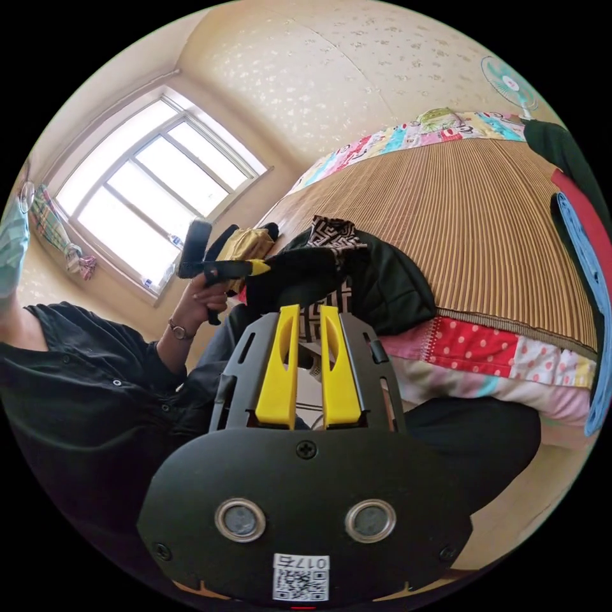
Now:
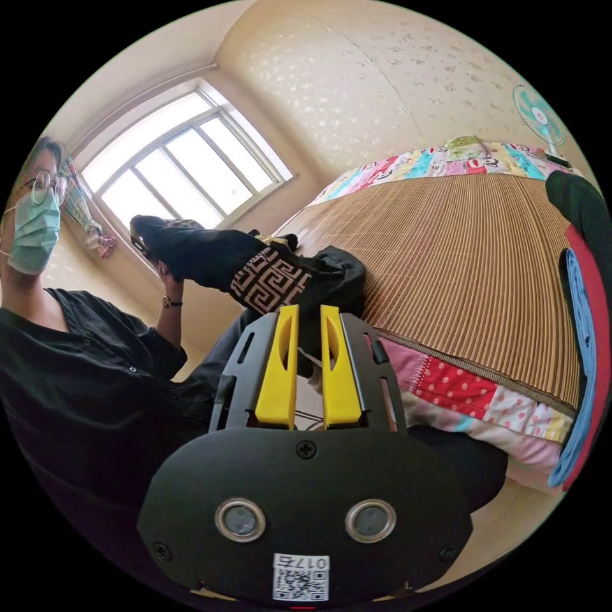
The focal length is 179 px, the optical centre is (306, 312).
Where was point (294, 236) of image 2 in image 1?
[274, 225]
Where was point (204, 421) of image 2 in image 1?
[201, 428]
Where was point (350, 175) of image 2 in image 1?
[325, 160]
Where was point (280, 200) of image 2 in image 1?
[257, 195]
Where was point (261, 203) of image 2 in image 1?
[238, 200]
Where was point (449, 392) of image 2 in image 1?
[467, 352]
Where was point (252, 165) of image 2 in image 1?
[224, 164]
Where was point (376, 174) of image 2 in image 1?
[351, 155]
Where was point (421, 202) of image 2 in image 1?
[399, 172]
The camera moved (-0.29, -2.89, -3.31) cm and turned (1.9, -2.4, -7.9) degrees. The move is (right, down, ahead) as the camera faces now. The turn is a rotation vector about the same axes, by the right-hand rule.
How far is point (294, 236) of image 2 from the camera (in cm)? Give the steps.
In image 1: (274, 225)
Lens distortion: too large to triangulate
Estimated depth ≈ 83.3 cm
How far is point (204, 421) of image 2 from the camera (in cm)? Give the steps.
In image 1: (201, 428)
Lens distortion: too large to triangulate
Estimated depth ≈ 27.5 cm
